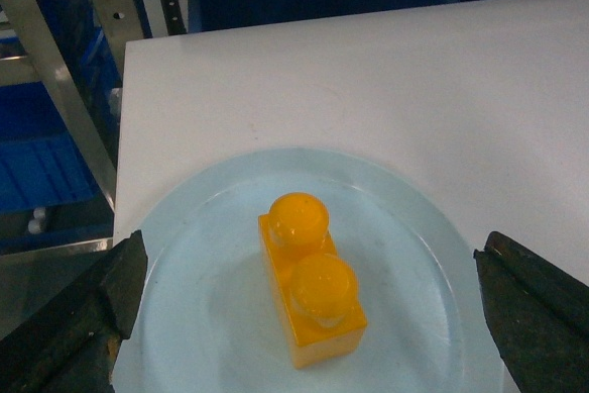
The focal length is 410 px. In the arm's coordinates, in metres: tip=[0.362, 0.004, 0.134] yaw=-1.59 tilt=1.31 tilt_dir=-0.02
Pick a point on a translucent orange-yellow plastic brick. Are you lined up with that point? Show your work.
Translucent orange-yellow plastic brick: pixel (312, 279)
Spot straight below the gripper: (301, 362)
Gap right in the image ~ 0.005 m
Gap up in the image ~ 0.021 m
Image right, in the arm's axes = (cos(yaw), sin(yaw)) = (cos(-1.59), sin(-1.59)) = (-0.019, -1.000)
Image up, in the arm's axes = (-sin(yaw), cos(yaw)) = (1.000, -0.019)
Move = gap right * image right + gap up * image up = 0.005 * (-0.019, -1.000) + 0.021 * (1.000, -0.019) = (0.021, -0.005) m
Target = tip + move = (0.362, 0.004) + (0.021, -0.005) = (0.383, -0.001) m
Length of the move = sqrt(0.021**2 + (-0.005)**2) = 0.022 m
Lined up (within 0.02 m)? 0.022 >= 0.02, so no
